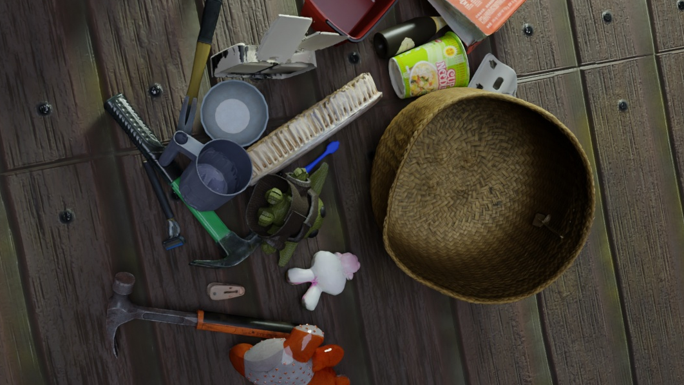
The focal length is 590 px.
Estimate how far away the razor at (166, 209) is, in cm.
92.1
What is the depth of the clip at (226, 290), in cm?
93.0
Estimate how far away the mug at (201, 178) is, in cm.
85.8
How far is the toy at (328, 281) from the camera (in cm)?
96.4
